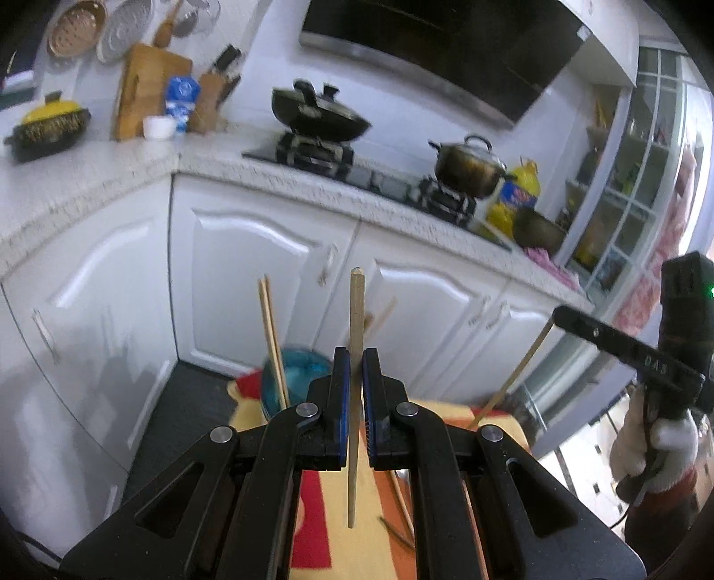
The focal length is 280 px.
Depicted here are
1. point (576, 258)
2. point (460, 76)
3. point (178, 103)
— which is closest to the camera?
point (178, 103)

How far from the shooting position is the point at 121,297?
1.357 feet

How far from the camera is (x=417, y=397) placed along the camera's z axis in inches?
37.71

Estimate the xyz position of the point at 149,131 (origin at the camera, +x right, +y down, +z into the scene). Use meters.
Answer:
(-0.542, -0.425, 0.484)

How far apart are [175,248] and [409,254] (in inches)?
23.13

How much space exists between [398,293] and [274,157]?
456 millimetres

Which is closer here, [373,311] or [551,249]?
[373,311]

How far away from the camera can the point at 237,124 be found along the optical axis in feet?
2.928

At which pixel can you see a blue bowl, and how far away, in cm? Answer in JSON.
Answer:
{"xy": [297, 375], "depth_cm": 32.9}

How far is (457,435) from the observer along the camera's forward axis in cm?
7.1

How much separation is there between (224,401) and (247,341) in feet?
0.866

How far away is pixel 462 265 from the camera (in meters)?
0.646

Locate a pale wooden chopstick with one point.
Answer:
(355, 312)

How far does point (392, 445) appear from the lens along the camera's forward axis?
6.7 cm

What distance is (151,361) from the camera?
1.992 ft

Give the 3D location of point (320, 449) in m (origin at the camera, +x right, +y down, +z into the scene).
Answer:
(-0.009, 0.044, 0.067)

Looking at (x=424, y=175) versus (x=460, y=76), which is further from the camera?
(x=424, y=175)

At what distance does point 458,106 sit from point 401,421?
1.210 metres

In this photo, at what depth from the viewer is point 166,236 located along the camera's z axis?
562mm
